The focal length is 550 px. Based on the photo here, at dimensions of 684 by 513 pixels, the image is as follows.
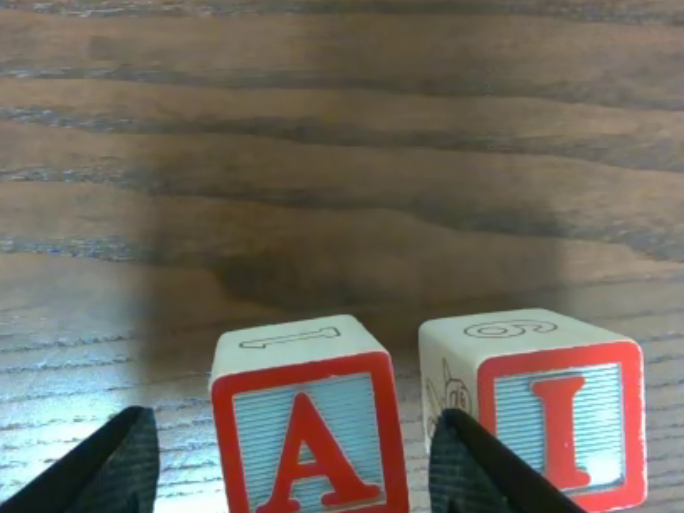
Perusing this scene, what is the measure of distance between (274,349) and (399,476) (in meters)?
0.029

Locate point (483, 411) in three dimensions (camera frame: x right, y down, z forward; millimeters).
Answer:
(23, 26, 94)

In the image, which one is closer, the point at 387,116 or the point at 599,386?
the point at 599,386

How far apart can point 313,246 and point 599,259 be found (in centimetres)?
6.5

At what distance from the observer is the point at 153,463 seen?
0.316 ft

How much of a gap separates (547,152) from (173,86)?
0.268 ft

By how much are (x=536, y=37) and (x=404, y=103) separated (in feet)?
0.108

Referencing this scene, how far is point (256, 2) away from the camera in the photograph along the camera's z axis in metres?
0.110

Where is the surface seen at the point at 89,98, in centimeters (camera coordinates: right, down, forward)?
(-5.1, -3.2, 10.5)

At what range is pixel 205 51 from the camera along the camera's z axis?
109 mm

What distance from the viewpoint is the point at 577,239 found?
0.127 metres

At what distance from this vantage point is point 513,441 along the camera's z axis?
0.095 metres

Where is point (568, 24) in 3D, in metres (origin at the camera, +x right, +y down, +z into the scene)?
(0.049, -0.051, 0.122)

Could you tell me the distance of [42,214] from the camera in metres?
0.106

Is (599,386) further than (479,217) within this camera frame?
No

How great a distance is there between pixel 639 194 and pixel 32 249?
13.3 centimetres

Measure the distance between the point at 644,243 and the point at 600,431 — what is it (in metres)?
0.053

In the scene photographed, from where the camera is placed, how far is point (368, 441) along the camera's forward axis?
0.090 meters

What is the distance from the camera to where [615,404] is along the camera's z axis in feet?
0.318

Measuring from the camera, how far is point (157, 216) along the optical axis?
110 millimetres

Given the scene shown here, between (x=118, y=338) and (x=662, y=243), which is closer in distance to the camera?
(x=118, y=338)
